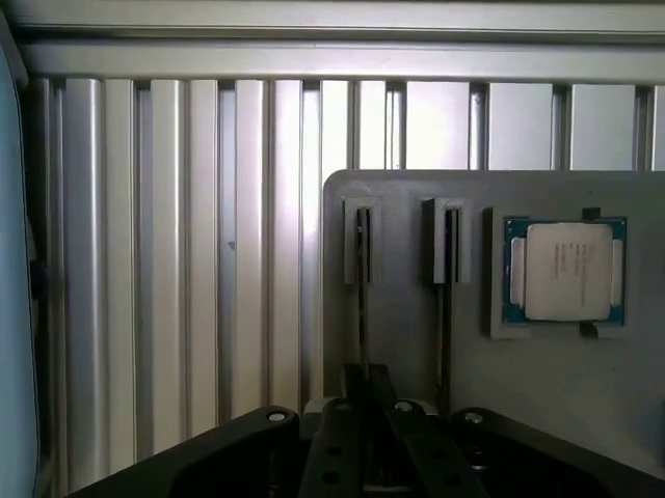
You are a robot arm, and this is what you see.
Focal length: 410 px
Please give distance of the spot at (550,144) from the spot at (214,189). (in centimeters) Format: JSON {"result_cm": 16.2}
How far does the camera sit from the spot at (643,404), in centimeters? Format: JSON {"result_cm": 18.9}
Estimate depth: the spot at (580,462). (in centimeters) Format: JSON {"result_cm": 8.2}
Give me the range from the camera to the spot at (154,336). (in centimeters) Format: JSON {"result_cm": 19.7}
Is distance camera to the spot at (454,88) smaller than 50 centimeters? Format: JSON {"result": true}
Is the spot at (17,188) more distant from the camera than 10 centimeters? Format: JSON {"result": true}
